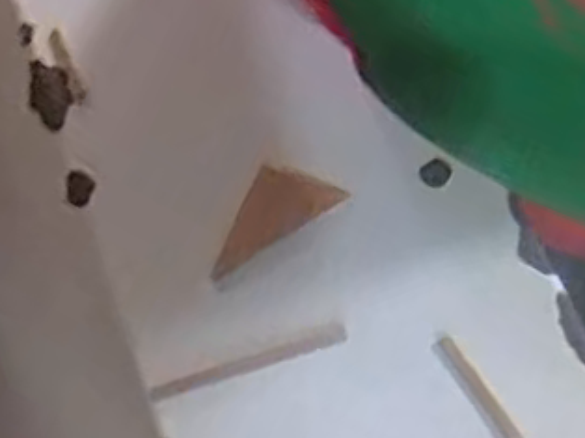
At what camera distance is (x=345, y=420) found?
48.9 cm

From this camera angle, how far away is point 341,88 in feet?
1.76

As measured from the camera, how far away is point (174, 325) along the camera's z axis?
20.21 inches

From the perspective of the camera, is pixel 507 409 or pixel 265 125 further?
pixel 265 125

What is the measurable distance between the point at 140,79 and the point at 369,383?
201 millimetres

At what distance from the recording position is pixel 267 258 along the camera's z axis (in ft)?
1.70

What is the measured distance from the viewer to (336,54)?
541mm

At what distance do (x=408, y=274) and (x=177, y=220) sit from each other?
0.387ft

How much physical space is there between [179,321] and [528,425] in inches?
6.72

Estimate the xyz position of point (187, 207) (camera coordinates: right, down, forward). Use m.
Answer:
(-0.052, -0.006, 0.531)

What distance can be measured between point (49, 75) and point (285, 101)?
12.8 centimetres

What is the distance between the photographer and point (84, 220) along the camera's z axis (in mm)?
545

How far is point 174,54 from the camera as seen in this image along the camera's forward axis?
1.843 ft

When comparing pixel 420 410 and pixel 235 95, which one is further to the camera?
pixel 235 95

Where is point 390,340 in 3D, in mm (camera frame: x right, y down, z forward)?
(46, 57, 496)

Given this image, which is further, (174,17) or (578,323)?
(174,17)

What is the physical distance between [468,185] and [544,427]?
122mm

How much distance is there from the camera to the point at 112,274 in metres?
0.53

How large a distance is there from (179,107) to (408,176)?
0.414 feet

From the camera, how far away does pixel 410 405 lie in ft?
1.60

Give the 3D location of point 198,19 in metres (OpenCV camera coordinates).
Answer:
(-0.050, -0.107, 0.565)
